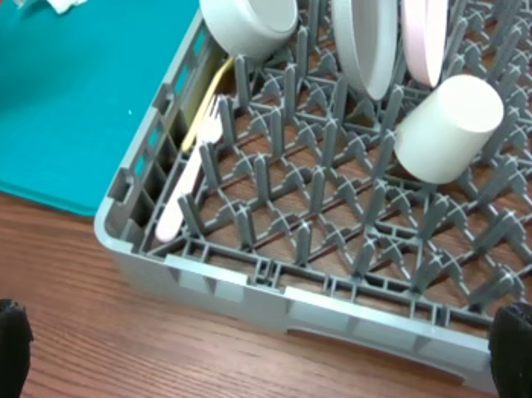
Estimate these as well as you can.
What is the distance between the camera and the cup near column 443, row 132? Roughly is fine.
412 mm

Please report the left/right offset of the cup near column 443, row 132 from the gripper. Roughly is fine.
152 mm right

